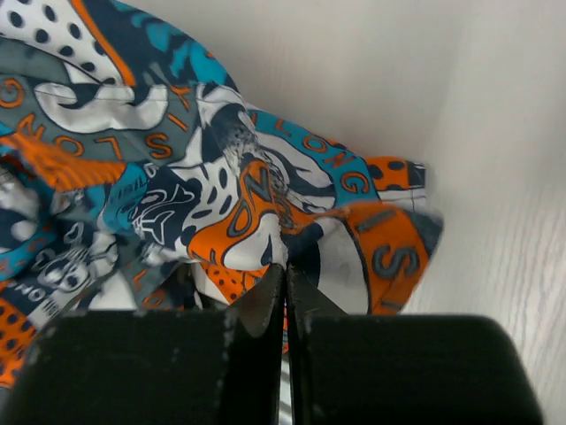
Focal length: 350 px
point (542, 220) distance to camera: 24.6 centimeters
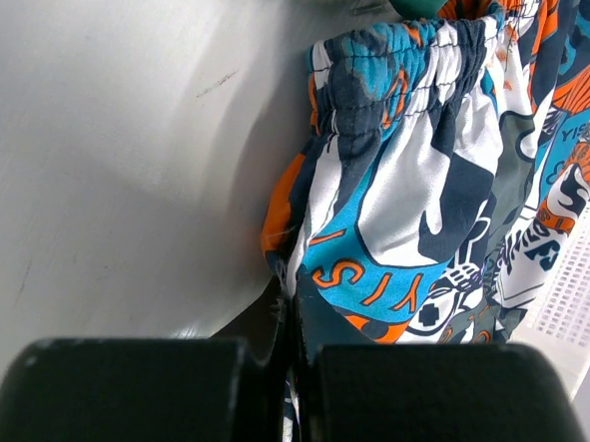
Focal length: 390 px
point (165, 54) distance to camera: 9.5 centimeters
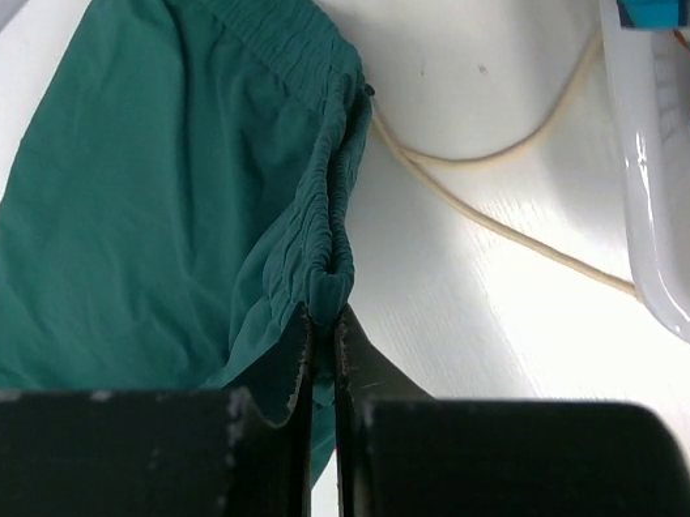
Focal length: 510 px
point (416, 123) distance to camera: 32.9 centimeters
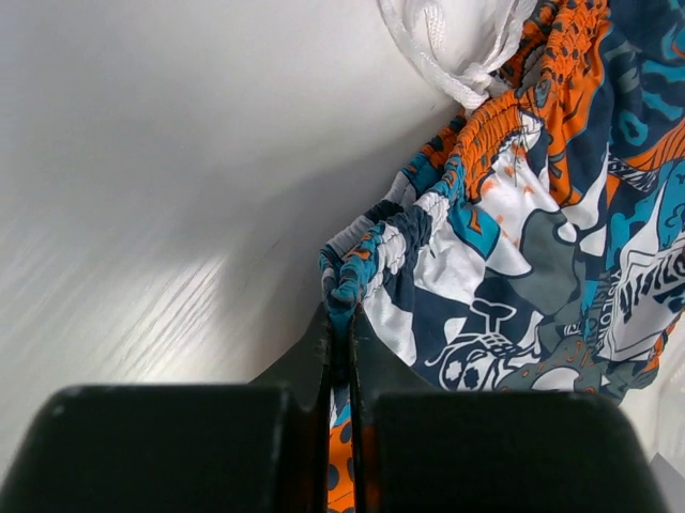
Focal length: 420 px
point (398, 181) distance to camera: 18.3 centimeters
